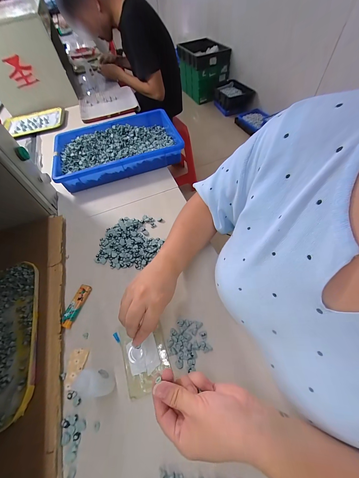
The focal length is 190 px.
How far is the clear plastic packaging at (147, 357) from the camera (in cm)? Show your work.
Endpoints: (121, 328), (133, 399)
Real span ≈ 11.7 cm
Span in pixels = √((133 - 121)² + (399 - 328)²) = 72 px
Depth = focal length × real span / span in pixels = 190 × 11.7 / 72 = 30.9 cm
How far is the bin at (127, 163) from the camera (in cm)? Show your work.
Endpoints: (51, 176), (182, 138)
Real span ≈ 42.6 cm
Span in pixels = √((182 - 51)² + (176 - 138)²) = 136 px
Depth = focal length × real span / span in pixels = 190 × 42.6 / 136 = 59.5 cm
